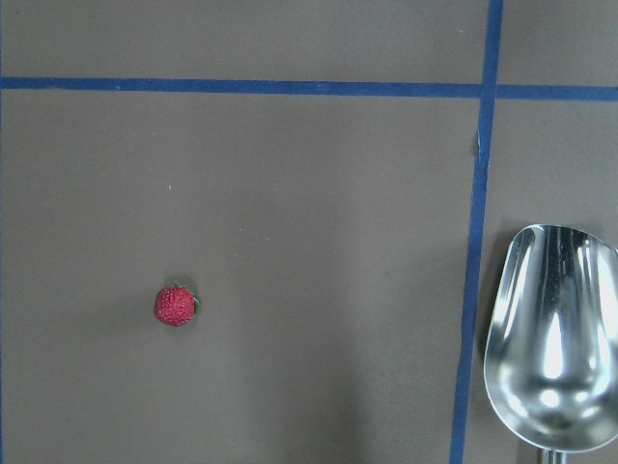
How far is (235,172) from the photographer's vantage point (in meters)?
0.35

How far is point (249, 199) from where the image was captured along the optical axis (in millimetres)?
354

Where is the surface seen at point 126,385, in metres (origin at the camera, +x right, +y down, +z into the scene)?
(-0.158, 0.132, 0.382)

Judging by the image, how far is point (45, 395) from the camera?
39.4cm

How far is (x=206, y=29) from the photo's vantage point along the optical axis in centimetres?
34.8

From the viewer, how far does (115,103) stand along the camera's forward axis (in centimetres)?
36.3

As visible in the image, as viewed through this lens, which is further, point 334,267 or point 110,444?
point 110,444

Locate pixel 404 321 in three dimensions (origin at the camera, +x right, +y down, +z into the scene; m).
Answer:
(0.073, 0.070, 0.345)

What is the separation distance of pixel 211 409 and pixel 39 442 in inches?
6.61

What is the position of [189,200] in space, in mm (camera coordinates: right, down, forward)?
(-97, -24, 361)

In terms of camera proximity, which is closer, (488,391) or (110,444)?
(488,391)

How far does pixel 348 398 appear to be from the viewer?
35.6cm

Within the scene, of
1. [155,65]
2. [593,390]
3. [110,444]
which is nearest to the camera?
[593,390]

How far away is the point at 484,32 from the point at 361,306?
0.22 meters

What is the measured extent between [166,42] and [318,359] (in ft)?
0.92

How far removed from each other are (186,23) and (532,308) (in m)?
0.34

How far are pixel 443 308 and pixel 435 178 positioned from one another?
99 millimetres

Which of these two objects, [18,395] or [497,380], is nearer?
[497,380]

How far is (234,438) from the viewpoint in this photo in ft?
1.22

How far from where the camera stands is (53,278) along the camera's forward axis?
38.3cm

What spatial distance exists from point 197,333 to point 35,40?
277mm

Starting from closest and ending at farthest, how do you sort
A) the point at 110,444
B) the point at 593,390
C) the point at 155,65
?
the point at 593,390 < the point at 155,65 < the point at 110,444

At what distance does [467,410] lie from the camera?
344mm
